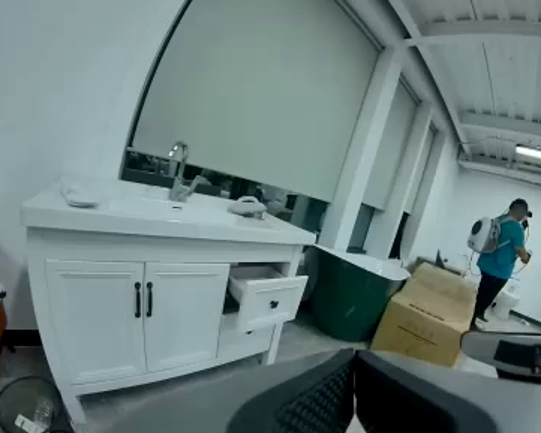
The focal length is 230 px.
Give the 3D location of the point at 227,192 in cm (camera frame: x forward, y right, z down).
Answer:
(181.5, -33.2, -18.2)

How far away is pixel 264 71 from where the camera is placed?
1444 mm

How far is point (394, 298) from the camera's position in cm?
129.1

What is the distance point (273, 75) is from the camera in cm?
148.4

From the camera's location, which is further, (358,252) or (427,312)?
(358,252)

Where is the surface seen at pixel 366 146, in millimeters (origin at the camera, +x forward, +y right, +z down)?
(1901, 831, -666)

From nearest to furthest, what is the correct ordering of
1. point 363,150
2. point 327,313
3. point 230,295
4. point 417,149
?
point 230,295, point 327,313, point 363,150, point 417,149

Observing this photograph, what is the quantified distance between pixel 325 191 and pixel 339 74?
103.7cm

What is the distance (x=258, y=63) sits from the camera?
4.614 ft

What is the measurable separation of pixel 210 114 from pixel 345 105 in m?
1.18

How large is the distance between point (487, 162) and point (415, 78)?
2.69 m

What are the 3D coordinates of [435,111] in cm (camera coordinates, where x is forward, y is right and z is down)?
(242.4, 211.7, -154.2)

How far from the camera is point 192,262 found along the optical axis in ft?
2.69

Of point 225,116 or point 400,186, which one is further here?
point 400,186

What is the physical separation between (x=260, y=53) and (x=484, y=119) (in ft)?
10.64

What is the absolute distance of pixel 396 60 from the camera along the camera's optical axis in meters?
1.82

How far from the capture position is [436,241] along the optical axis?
3488 millimetres

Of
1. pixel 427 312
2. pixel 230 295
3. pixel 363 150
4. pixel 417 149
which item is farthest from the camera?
pixel 417 149

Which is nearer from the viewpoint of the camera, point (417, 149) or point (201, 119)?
point (201, 119)

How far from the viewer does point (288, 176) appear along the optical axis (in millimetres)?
1778

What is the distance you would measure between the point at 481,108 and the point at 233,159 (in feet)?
11.31

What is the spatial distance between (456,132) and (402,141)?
1.70 metres

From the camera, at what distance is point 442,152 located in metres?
2.81
